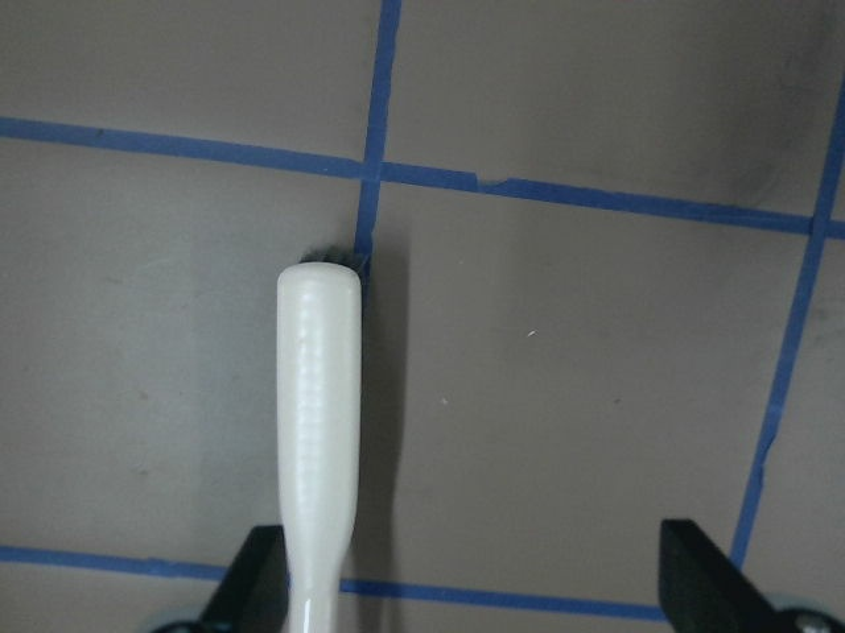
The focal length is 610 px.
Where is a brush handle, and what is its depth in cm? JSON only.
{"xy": [318, 343], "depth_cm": 27.7}
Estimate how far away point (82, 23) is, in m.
0.299
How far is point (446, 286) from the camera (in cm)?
33.1
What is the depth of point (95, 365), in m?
0.330
